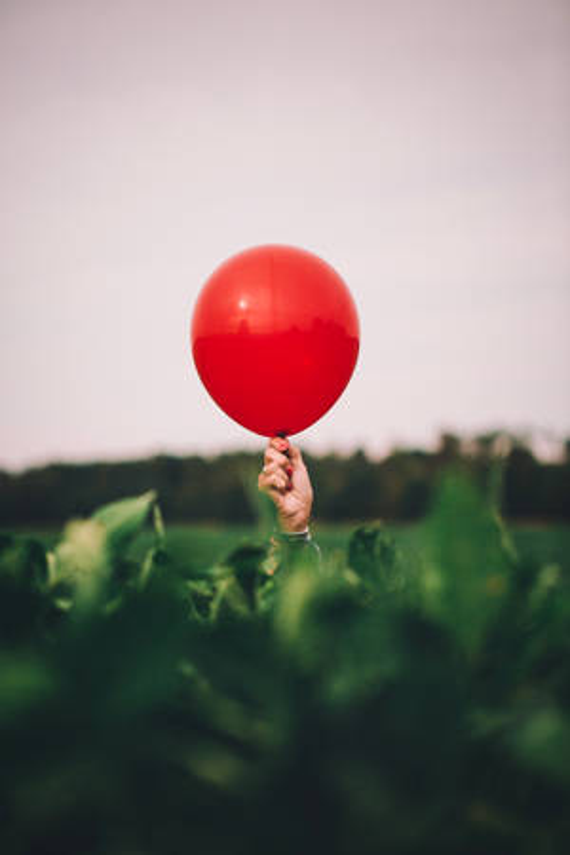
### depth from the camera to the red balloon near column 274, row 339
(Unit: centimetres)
About 135.3 centimeters.

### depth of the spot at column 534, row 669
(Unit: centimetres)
About 56.2 centimeters.

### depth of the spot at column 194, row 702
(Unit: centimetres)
About 53.2 centimeters.

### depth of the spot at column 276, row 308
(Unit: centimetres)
About 134.2 centimeters.

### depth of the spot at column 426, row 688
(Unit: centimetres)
About 51.7 centimeters.

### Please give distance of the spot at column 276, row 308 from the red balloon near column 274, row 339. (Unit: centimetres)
About 4.5 centimeters.

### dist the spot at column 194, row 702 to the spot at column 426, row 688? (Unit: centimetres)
About 13.5 centimeters.

